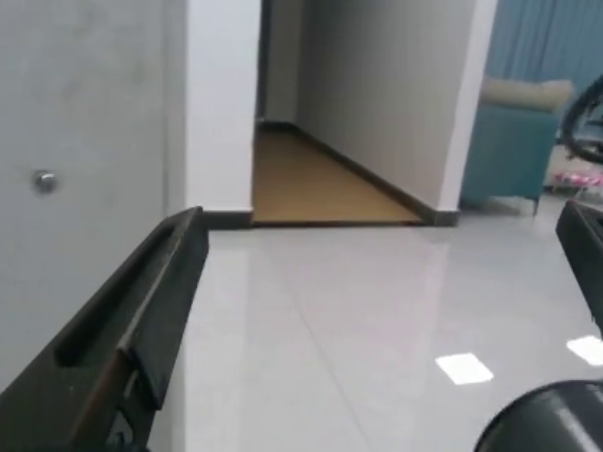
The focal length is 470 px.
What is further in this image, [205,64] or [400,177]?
[400,177]

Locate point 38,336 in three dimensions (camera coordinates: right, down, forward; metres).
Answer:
(-0.200, 0.085, 0.382)

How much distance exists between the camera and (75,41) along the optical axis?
1.113 feet

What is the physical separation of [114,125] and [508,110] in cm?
199.0

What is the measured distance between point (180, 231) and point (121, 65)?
0.906 ft

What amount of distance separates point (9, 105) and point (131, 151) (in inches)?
3.08

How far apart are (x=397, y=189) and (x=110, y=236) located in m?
2.007

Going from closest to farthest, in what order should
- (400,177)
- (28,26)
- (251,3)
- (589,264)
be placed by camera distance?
(589,264) → (28,26) → (251,3) → (400,177)

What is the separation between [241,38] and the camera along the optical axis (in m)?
1.722

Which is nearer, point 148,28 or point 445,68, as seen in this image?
point 148,28

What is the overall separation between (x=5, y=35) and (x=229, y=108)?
58.78 inches

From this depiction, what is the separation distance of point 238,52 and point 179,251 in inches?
68.53

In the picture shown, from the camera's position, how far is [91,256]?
0.382m

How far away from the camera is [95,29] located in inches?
13.42

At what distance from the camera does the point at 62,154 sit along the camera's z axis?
1.168 ft

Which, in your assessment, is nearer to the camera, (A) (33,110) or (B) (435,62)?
(A) (33,110)

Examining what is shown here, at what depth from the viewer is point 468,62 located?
6.059 feet

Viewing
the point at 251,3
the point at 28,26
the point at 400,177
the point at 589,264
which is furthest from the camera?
the point at 400,177

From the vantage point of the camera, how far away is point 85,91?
35.1cm

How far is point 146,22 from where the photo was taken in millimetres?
348

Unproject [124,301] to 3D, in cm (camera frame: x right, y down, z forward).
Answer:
(-3.6, 1.6, 10.1)

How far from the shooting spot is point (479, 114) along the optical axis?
2010 millimetres

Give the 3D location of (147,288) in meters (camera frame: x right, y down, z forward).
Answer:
(-0.032, 0.013, 0.103)
